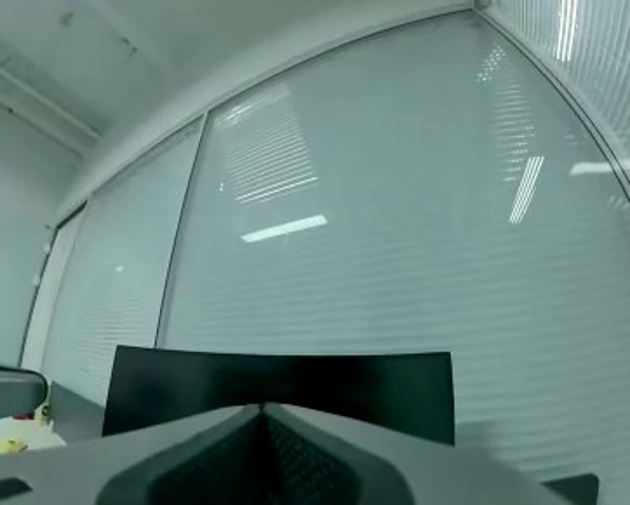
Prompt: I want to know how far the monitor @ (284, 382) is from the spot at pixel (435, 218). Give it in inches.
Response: 16.9 inches

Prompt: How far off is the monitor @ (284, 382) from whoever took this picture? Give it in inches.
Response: 13.8 inches

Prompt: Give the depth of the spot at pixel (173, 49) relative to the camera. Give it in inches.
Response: 66.2 inches

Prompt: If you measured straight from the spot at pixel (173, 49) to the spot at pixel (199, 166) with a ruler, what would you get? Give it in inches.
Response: 65.1 inches

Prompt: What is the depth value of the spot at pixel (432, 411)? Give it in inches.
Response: 12.0 inches

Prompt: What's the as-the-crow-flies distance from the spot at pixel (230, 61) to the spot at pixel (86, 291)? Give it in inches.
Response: 58.0 inches

